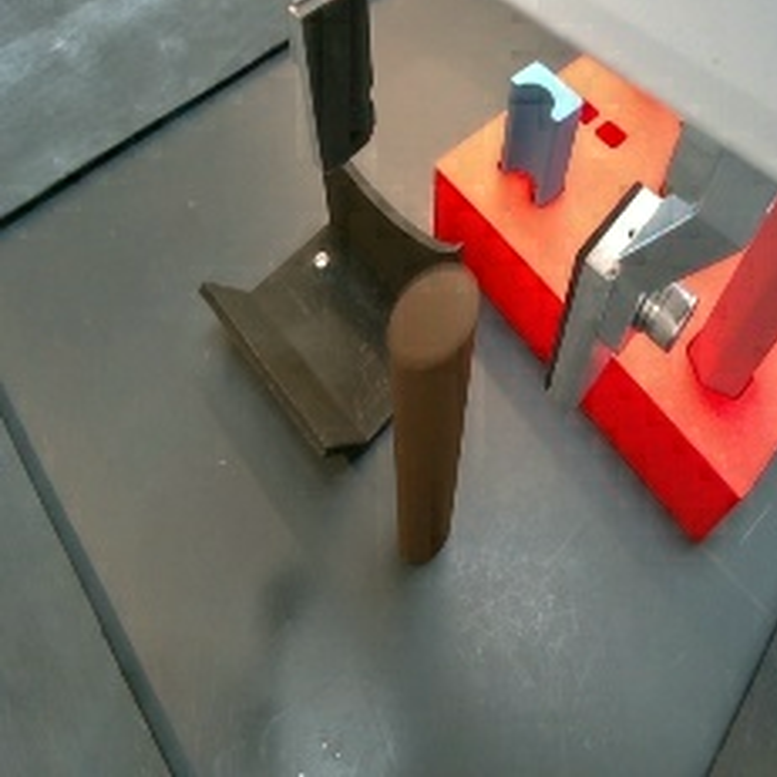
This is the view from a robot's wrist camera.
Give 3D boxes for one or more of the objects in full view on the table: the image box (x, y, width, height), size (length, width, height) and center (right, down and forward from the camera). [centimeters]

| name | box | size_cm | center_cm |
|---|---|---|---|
| brown cylindrical peg | [387, 262, 94, 303] | [3.3, 2.7, 15.0] | [1.8, 1.7, 23.2] |

